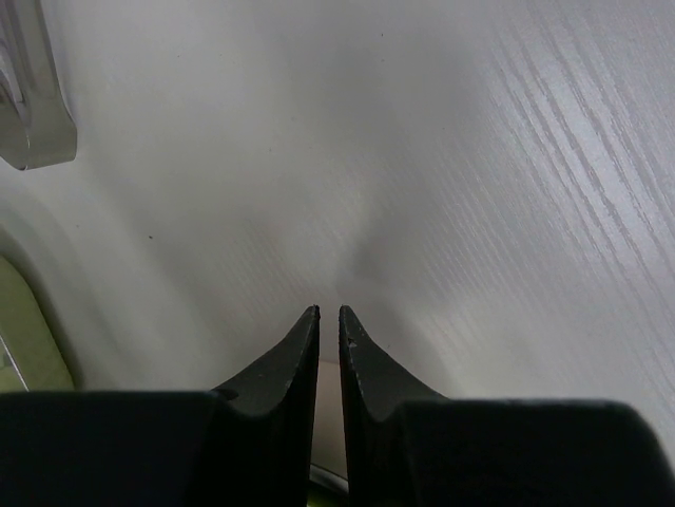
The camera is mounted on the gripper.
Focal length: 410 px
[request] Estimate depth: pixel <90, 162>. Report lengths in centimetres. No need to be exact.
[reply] 18 cm
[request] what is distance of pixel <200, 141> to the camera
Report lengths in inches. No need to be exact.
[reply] 6 in
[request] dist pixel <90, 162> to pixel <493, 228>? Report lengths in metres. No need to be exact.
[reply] 0.17 m
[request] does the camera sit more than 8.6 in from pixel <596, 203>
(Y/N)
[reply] N
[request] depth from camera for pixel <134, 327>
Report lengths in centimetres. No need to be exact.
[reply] 21 cm
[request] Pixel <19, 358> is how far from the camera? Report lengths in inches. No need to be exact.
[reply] 8 in
